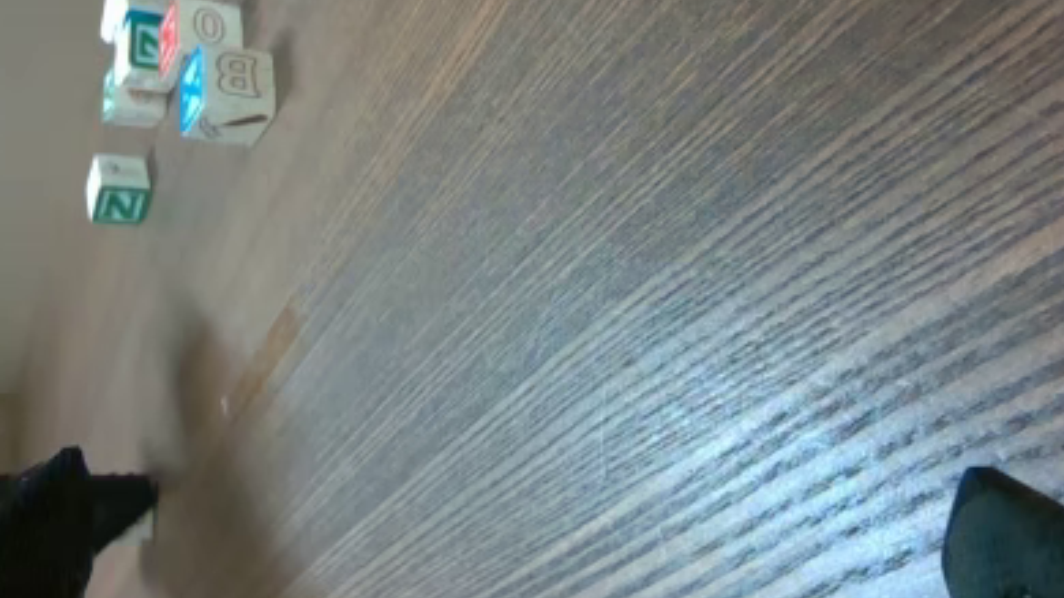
Could you tell me whether the horse cube @ (222, 94) would fit into a gap 6 centimetres wide?
[A] No [B] Yes

B

Along the viewing direction, how far away is the horse cube @ (222, 94)?
[A] 34.7 centimetres [B] 18.6 centimetres

A

